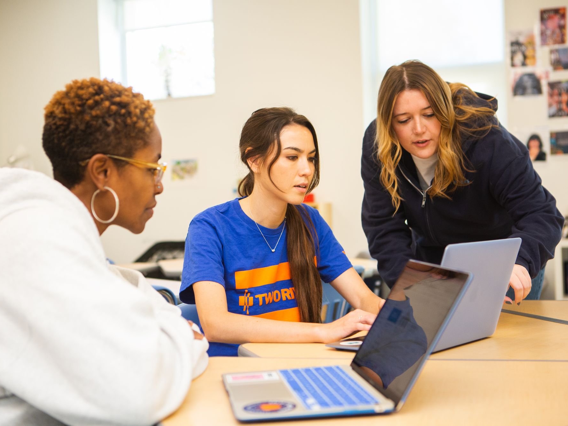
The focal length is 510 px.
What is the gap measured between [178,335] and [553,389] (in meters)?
0.62

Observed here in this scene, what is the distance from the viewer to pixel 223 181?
485cm

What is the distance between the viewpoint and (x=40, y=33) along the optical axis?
521 centimetres

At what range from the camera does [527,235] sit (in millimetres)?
1473

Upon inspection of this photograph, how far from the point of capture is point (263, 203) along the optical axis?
163 cm

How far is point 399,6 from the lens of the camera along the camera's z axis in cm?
453

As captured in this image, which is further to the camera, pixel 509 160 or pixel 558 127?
pixel 558 127

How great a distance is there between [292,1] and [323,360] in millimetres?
4182

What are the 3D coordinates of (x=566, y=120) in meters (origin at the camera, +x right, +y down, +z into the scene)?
(2.16, -0.71, 3.97)

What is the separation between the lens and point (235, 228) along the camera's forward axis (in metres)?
1.57

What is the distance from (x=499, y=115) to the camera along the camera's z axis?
4321 mm

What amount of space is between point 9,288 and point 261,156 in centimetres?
100

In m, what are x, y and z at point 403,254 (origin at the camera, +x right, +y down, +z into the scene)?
(0.40, 0.14, 1.72)

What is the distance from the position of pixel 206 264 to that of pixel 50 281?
2.36 ft

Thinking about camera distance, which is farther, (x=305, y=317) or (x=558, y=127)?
(x=558, y=127)

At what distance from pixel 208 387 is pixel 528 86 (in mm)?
3947

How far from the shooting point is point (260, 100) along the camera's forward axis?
4.76 m

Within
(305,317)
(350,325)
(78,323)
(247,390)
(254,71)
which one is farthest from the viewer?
(254,71)

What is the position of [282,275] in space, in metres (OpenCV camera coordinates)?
(-0.01, 0.19, 1.59)

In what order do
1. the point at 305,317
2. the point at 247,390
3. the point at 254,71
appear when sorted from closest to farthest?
1. the point at 247,390
2. the point at 305,317
3. the point at 254,71

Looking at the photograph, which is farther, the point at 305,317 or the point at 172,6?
the point at 172,6

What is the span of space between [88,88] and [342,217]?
12.3ft

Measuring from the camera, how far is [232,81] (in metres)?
4.80
